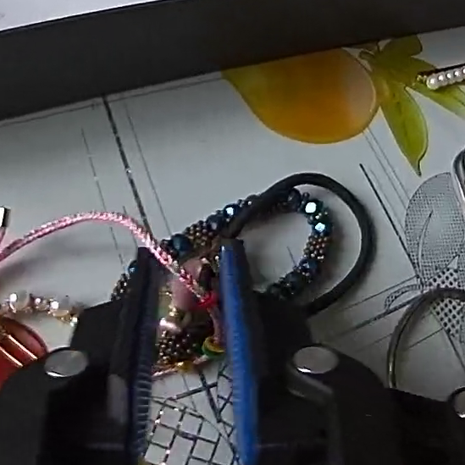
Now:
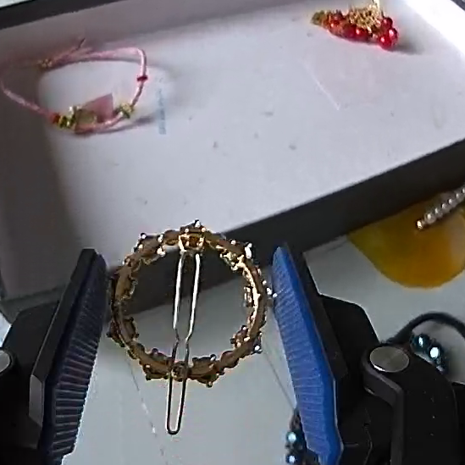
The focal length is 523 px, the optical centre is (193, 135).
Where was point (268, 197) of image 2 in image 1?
hidden
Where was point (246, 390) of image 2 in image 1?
[68, 225]
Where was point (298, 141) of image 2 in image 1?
out of view
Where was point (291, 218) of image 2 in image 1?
[139, 24]
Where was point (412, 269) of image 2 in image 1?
[297, 120]
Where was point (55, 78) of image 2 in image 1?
out of view
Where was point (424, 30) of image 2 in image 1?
out of view
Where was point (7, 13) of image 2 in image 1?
out of view
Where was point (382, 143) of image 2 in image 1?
out of view
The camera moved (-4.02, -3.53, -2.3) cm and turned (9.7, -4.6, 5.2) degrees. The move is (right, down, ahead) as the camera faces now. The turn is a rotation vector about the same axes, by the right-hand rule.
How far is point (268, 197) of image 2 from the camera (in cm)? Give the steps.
In image 1: hidden, so can't triangulate
Depth ~ 22.4 cm
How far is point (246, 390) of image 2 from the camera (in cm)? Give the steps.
In image 1: (68, 225)
Lens distortion: too large to triangulate
Depth ~ 16.9 cm
